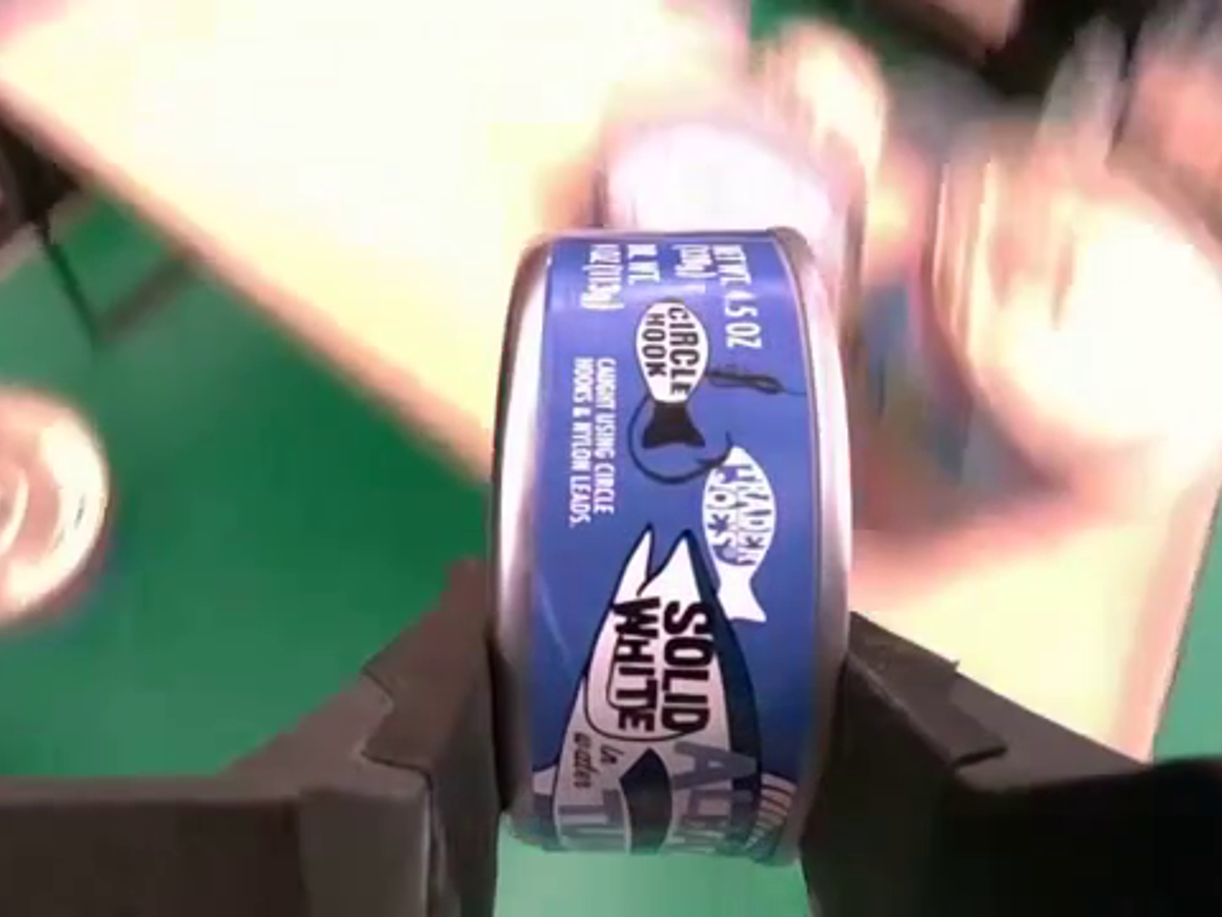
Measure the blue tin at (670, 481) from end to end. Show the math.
Actual span ≈ 6.9 cm
Edge pixels: (670, 233), (670, 852)
Span in pixels = 852 - 233 = 619 px
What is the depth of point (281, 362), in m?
0.393
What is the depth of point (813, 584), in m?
0.078
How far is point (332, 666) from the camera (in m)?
0.343
